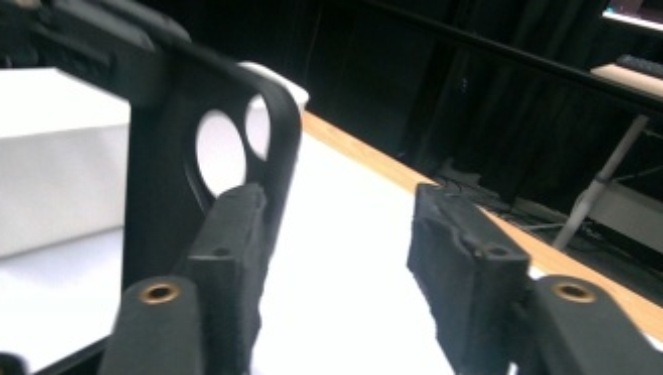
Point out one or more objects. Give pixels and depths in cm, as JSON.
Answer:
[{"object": "case", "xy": [166, 152], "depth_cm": 15.0}]

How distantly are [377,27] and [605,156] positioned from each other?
112.7cm

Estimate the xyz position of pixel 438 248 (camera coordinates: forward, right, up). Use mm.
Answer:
(86, 20, -12)

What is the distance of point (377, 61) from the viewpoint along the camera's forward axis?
1.604 metres

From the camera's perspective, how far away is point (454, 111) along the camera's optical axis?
1630mm

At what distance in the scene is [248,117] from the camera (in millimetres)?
144

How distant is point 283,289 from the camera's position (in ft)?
1.048

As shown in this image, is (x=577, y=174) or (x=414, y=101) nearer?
(x=414, y=101)

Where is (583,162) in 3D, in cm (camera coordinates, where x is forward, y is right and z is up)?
(195.0, 107.2, 10.7)

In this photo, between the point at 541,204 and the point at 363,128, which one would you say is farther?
the point at 541,204

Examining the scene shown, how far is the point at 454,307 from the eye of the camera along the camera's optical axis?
0.261 feet

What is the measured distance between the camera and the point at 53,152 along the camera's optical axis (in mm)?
254

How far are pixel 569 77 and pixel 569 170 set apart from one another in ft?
3.668

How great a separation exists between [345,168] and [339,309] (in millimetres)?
222

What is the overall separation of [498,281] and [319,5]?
154.5 centimetres

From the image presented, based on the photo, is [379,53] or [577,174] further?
[577,174]

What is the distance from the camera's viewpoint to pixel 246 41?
150.7 centimetres

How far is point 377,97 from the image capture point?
166.7 centimetres
